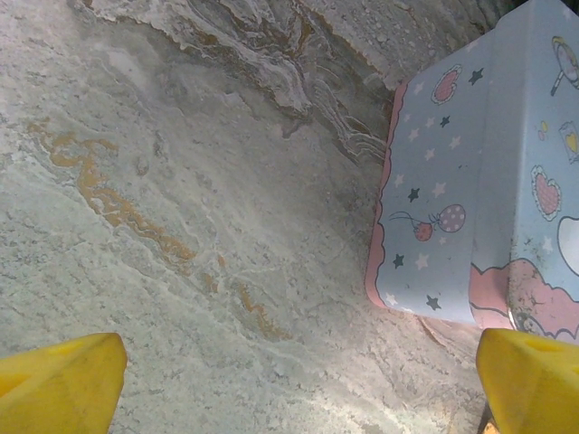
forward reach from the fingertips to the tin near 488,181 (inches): 1.9
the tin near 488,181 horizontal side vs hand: right
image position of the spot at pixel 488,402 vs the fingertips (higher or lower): lower
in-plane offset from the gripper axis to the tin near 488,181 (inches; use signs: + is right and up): (2.6, 1.2)
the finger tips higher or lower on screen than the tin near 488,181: lower
